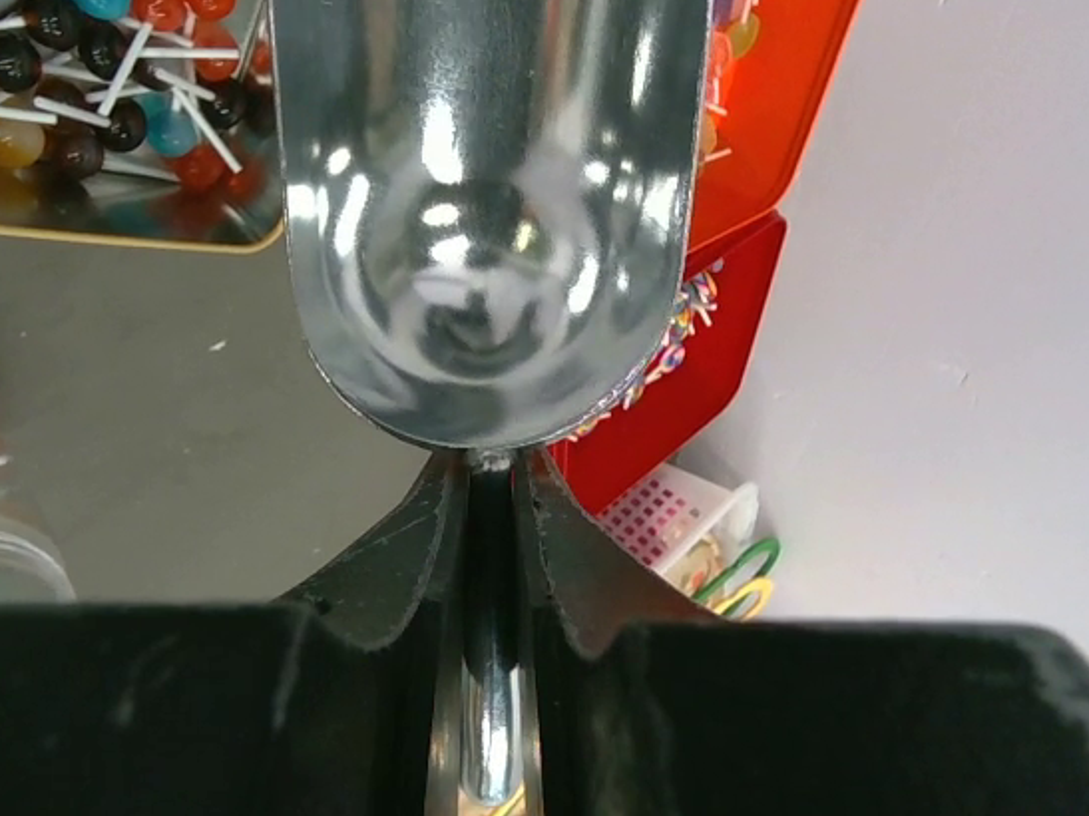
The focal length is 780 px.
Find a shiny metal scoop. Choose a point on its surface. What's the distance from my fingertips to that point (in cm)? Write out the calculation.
Where the fingertips would meet: at (495, 457), depth ≈ 14.9 cm
Shiny metal scoop: at (490, 26), depth ≈ 11.5 cm
Ahead = object depth − fingertip depth = 11.5 − 14.9 = -3.4 cm
Right of the fingertips ≈ 0.0 cm
Down from the fingertips ≈ -6.8 cm
Straight-line distance = √(ahead² + right² + down²) = √((-3.4)² + 0.0² + (-6.8)²) = 7.6 cm
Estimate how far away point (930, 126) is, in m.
0.457
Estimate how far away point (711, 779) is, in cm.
3.0
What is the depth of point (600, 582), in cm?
8.3
